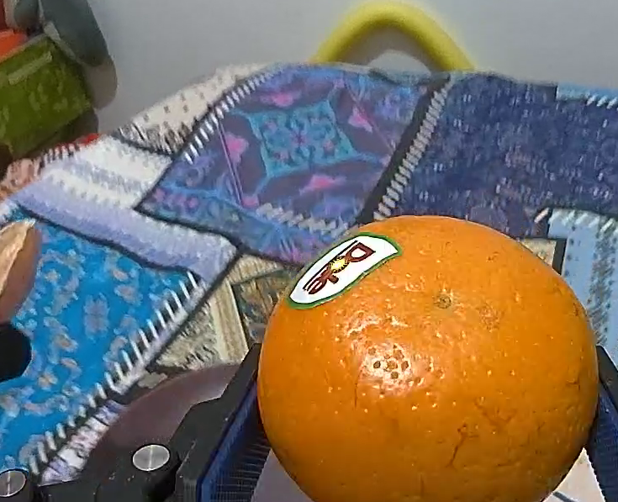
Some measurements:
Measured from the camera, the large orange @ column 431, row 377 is 3 inches away.
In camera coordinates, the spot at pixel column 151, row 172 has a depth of 19 inches.
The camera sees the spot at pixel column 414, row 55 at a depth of 46 inches.
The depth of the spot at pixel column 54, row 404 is 12 inches.
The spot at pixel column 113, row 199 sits 18 inches from the camera.
